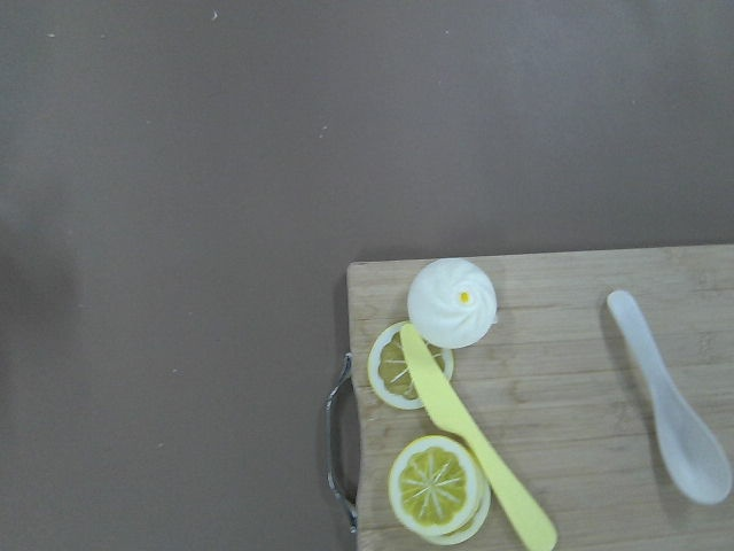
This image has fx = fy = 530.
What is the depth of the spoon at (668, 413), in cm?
36.1
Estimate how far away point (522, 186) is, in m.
0.415
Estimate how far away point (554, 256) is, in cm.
39.6
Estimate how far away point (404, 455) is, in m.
0.343
